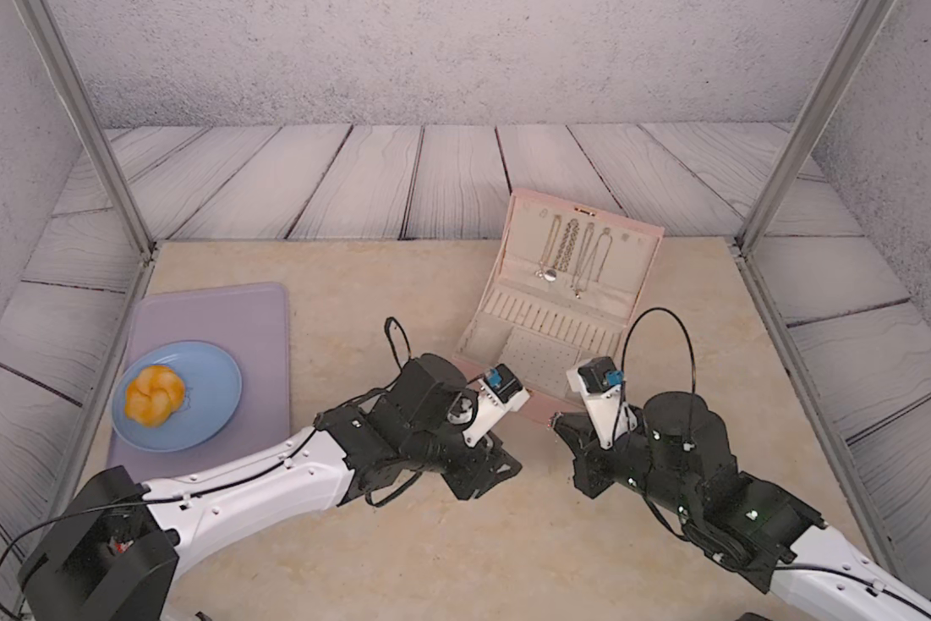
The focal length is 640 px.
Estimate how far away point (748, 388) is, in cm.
102.7
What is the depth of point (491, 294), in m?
1.055
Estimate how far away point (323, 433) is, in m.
0.592
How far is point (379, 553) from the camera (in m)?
0.862
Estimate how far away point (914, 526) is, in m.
0.870
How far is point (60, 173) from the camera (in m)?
1.001
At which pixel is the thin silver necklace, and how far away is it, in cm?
(607, 239), 96.1 cm
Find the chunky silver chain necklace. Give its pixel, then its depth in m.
(564, 255), 1.009 m
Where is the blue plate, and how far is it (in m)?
(212, 376), 1.026 m
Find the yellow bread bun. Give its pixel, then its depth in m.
(153, 397), 0.977 m
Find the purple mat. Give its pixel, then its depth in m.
(259, 339), 1.077 m
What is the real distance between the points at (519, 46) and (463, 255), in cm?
39.6
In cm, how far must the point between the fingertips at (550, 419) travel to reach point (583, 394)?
10.7
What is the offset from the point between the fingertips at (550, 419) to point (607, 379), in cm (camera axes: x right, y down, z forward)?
3.4, -6.5, -11.8
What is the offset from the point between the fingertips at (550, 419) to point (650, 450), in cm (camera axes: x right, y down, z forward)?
6.1, -0.4, -16.5
